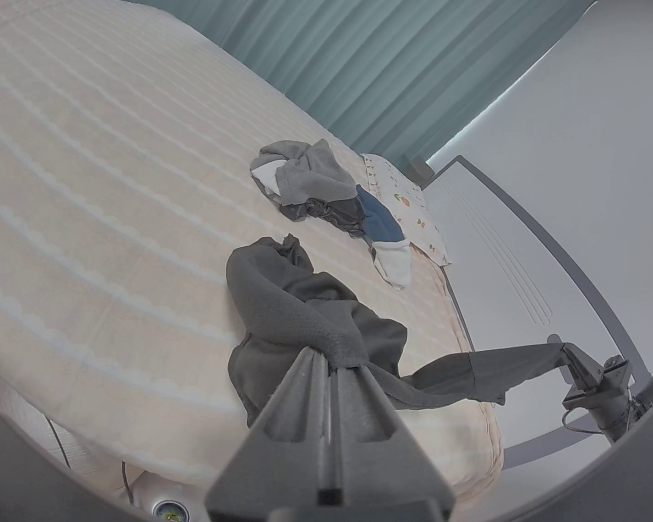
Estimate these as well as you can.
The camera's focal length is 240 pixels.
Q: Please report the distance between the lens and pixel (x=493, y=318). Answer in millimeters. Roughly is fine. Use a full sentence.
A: The photo places pixel (x=493, y=318) at a depth of 694 millimeters.
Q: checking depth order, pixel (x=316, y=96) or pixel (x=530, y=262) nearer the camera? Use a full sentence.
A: Of pixel (x=316, y=96) and pixel (x=530, y=262), the lower depth value goes to pixel (x=530, y=262).
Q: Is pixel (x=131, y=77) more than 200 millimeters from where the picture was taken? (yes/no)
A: yes
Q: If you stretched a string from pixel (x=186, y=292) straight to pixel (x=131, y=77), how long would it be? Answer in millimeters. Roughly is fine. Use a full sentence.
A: Measured in 3D, the distance from pixel (x=186, y=292) to pixel (x=131, y=77) is 543 millimeters.
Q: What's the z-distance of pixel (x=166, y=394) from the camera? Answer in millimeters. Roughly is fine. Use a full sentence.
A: The depth of pixel (x=166, y=394) is 194 millimeters.
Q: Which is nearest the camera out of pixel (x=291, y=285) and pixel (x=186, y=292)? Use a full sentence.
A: Comparing pixel (x=291, y=285) with pixel (x=186, y=292), the nearer to the camera is pixel (x=186, y=292).
